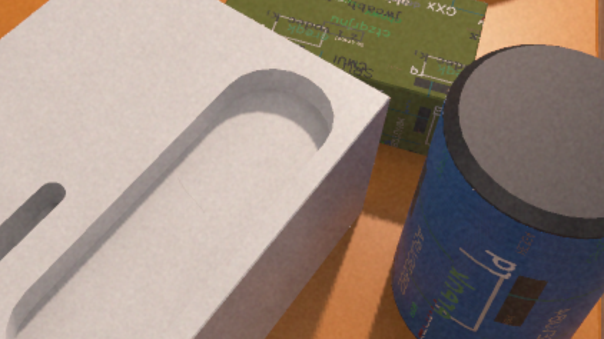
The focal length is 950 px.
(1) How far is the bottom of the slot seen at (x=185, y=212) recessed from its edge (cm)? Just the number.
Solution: 1.2
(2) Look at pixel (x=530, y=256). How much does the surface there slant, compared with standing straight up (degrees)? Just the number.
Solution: 0
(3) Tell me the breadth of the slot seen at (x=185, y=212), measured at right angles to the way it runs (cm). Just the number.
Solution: 4.1
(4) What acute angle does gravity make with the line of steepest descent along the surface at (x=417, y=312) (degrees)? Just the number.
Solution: 0
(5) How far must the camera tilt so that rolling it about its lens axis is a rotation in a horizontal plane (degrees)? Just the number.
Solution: 34
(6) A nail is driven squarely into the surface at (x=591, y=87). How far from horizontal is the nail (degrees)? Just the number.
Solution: 90
